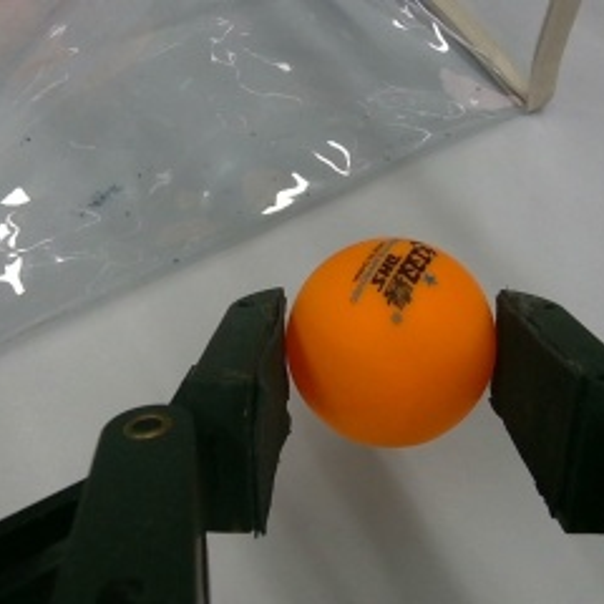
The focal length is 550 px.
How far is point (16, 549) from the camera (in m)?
0.061
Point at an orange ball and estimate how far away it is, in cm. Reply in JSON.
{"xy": [388, 341], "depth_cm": 7.7}
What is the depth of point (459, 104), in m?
0.208
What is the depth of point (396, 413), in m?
0.082
